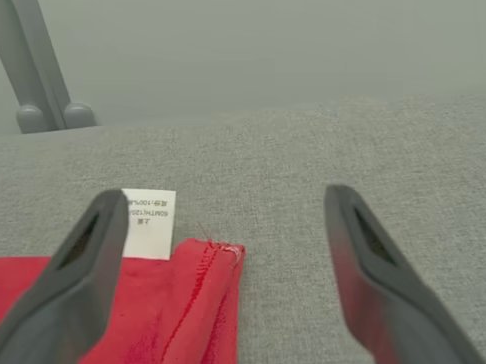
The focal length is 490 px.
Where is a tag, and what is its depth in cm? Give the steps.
Location: (151, 204)
Edges: (145, 258), (149, 189)
Size in pixels = sqrt((149 - 145)^2 + (258 - 189)^2) = 69 px
Actual size: about 3.2 cm
Depth = focal length * actual size / size in pixels = 490 * 3.2 / 69 = 22.7 cm
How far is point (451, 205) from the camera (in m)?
0.252
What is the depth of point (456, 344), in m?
0.071
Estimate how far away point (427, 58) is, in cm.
65.4
